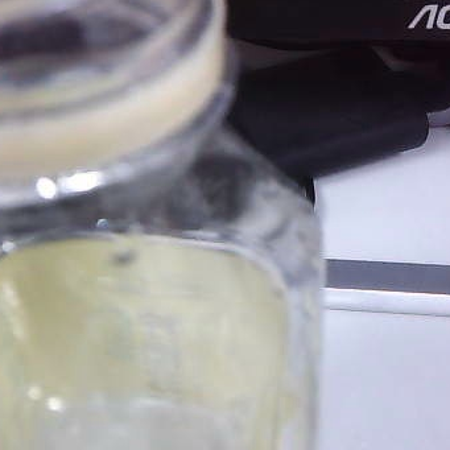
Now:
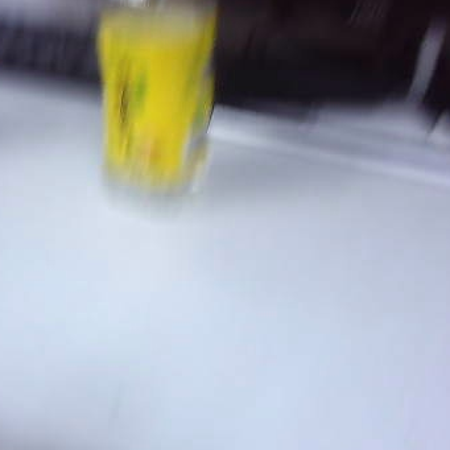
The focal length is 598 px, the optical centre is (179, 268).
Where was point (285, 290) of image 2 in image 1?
out of view
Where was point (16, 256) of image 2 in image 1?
out of view
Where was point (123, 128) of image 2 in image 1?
out of view
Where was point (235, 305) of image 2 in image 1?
out of view
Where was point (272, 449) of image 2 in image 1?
out of view
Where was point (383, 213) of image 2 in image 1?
out of view
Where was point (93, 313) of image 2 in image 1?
out of view
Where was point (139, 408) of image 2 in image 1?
out of view
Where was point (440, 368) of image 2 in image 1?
out of view
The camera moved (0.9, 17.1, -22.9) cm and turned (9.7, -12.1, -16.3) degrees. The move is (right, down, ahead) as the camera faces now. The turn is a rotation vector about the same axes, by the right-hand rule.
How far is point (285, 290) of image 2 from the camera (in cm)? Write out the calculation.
Match in image 1: out of view, so can't triangulate
Depth ≈ 28.1 cm
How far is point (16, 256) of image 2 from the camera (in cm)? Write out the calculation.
Match in image 1: out of view, so can't triangulate
Depth ≈ 29.5 cm
